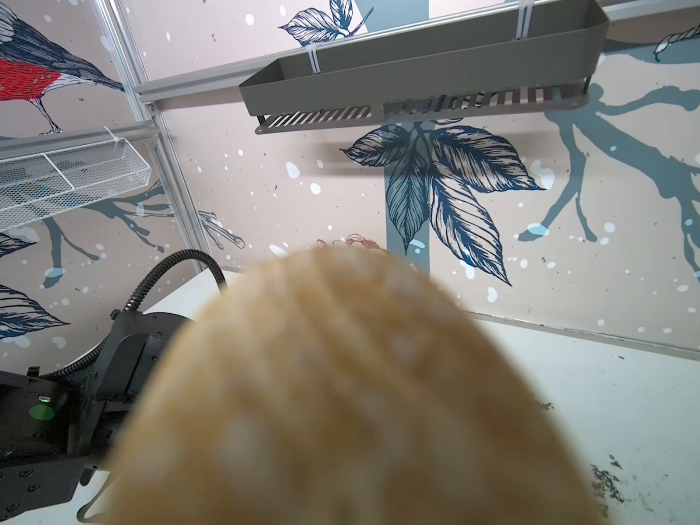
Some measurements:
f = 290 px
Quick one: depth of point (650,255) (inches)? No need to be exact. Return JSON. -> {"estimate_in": 17}
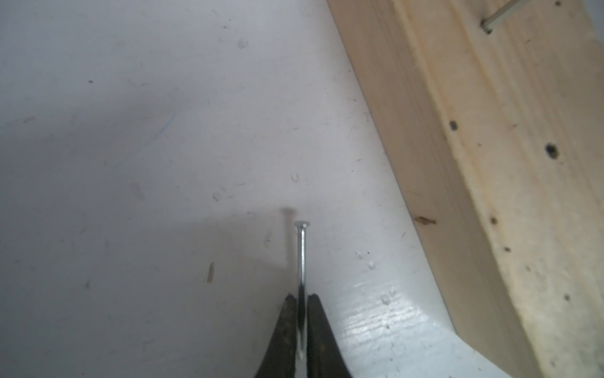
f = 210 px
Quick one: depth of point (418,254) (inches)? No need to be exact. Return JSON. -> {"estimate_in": 4}
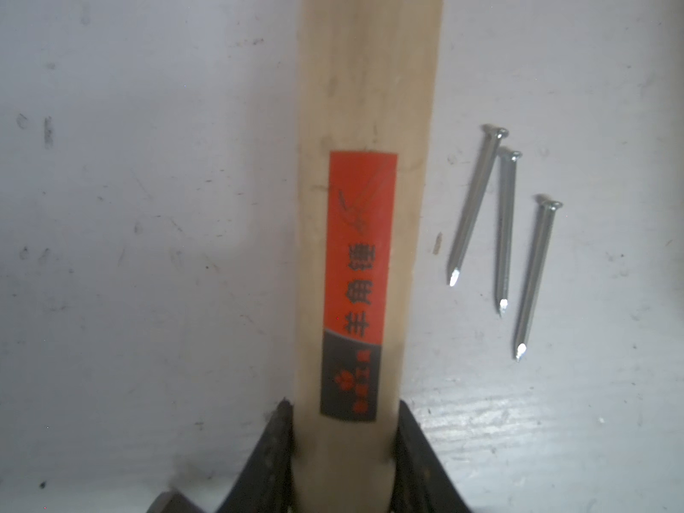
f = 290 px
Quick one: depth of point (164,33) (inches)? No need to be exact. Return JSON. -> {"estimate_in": 4}
